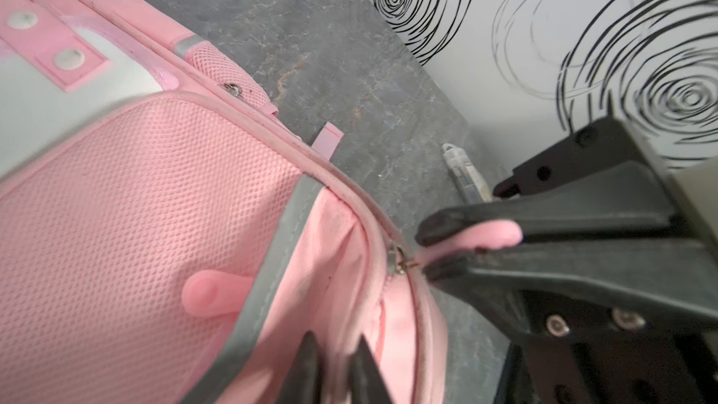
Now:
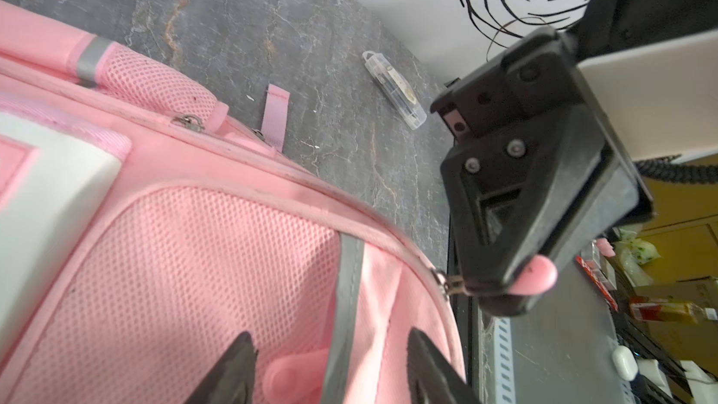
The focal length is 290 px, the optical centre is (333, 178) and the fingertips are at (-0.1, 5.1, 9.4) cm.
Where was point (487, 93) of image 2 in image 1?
[548, 166]
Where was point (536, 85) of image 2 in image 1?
[593, 149]
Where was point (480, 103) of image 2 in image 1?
[540, 179]
